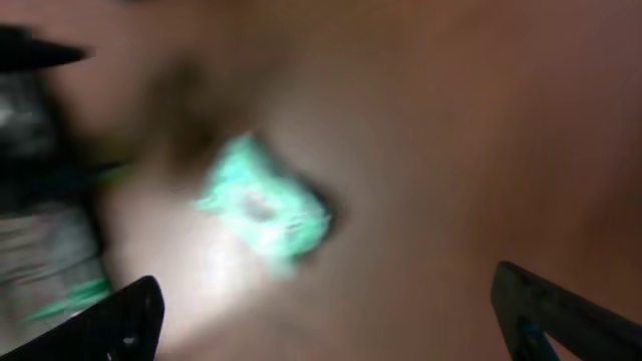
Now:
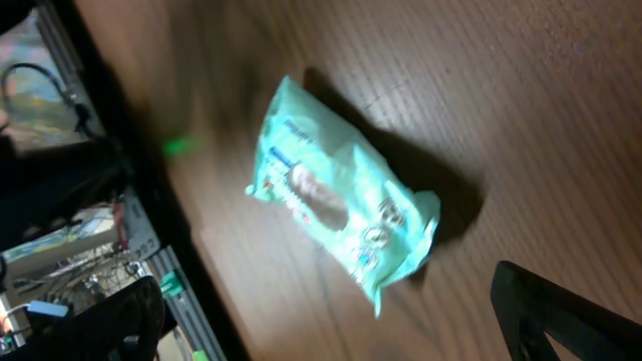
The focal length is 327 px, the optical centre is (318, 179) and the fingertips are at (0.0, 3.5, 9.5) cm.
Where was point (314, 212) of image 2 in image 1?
[253, 217]
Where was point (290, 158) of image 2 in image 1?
[243, 183]
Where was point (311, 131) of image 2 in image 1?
[258, 169]
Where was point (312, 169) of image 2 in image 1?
[258, 191]
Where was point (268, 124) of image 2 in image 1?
[223, 162]
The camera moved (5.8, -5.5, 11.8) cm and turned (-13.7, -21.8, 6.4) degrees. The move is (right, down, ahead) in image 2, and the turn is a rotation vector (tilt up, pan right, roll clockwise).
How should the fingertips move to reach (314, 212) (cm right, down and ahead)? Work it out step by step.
In image 1: (253, 217)
Lens distortion: small
With the camera's turn undone = (253, 217) rotated by (13.7, 21.8, -6.4) degrees = (379, 138)
Disparity in y = 138 - 212 = -74 px
Pixels from centre = 138 - 179 = -41 px
Depth = (focal length * move down - pixels from centre * move ahead) / disparity = (327 * (-5.5) - (-41) * 11.8) / (-74) = (-1798.5 - (-483.8)) / (-74) = -1314.7 / (-74) = 17.8 cm
Right of the camera = (x - centre x) * depth / focal length = (314 - 318) * 17.8 / 327 = -0.2 cm
Down from the camera = (y - centre y) * depth / focal length = (212 - 179) * 17.8 / 327 = 1.8 cm
From the fingertips = (right, down, depth) - fingertips = (-0.2, 1.8, 17.8) - (0.0, 3.5, 9.5) = (-0.2, -1.7, 8.3) cm
Between the fingers? no
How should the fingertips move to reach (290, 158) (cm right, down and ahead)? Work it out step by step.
In image 1: (243, 183)
Lens distortion: small
With the camera's turn undone = (243, 183) rotated by (13.7, 21.8, -6.4) degrees = (366, 105)
Disparity in x = 366 - 290 = 76 px
Pixels from centre = 366 - 318 = 48 px
Depth = (focal length * move right - pixels from centre * move ahead) / disparity = (327 * 5.8 - 48 * 11.8) / 76 = (1896.6 - 566.4) / 76 = 1330.2 / 76 = 17.5 cm
Right of the camera = (x - centre x) * depth / focal length = (290 - 318) * 17.5 / 327 = -1.5 cm
Down from the camera = (y - centre y) * depth / focal length = (158 - 179) * 17.5 / 327 = -1.1 cm
From the fingertips = (right, down, depth) - fingertips = (-1.5, -1.1, 17.5) - (0.0, 3.5, 9.5) = (-1.5, -4.6, 8.0) cm
Between the fingers? no
